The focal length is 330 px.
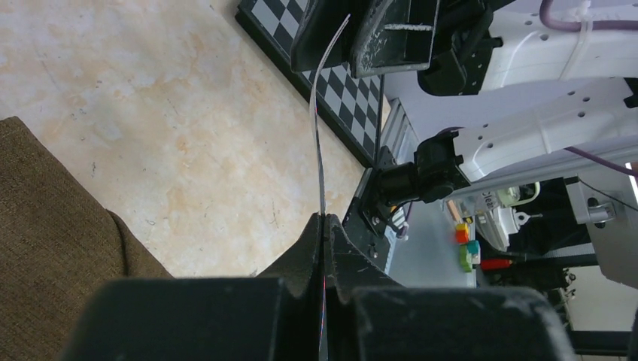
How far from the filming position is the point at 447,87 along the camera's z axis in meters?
0.313

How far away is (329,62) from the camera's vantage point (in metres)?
0.201

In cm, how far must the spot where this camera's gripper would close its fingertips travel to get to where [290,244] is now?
21.6

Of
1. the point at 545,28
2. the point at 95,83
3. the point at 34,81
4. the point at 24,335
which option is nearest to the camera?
the point at 24,335

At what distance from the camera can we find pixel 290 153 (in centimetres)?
39.8

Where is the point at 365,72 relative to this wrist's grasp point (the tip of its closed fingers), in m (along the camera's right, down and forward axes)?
(0.021, -0.075, 0.018)

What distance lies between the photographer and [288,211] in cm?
36.8

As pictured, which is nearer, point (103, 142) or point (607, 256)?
point (103, 142)

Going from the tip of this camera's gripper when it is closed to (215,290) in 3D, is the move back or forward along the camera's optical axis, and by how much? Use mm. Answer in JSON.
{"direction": "back", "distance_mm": 117}

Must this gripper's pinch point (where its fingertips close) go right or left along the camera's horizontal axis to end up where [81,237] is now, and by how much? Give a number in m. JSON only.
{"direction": "left", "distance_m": 0.136}

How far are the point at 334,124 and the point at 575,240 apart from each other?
1537 millimetres

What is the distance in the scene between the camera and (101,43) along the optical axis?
0.240 meters

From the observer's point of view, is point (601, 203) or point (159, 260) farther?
point (601, 203)

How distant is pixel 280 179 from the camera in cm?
37.0

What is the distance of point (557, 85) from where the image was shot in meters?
0.655

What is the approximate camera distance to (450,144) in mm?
476

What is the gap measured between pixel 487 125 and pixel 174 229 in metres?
0.414

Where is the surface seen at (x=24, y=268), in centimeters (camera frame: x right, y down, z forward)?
(-14.7, 4.3, 15.8)

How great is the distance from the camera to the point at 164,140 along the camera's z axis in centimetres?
26.3

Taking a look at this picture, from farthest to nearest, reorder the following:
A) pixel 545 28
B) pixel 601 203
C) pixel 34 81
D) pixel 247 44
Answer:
pixel 601 203
pixel 247 44
pixel 545 28
pixel 34 81

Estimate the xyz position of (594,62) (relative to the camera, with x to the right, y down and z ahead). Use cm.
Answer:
(25.7, -11.3, 30.6)

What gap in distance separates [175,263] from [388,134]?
1.720ft

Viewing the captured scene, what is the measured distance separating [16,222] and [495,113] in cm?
81.1

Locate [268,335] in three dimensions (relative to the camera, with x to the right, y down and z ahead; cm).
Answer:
(-0.5, 1.4, 3.0)

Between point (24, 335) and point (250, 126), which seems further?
point (250, 126)

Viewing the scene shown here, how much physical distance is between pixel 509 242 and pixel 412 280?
4.038ft

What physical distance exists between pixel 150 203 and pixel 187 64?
139mm
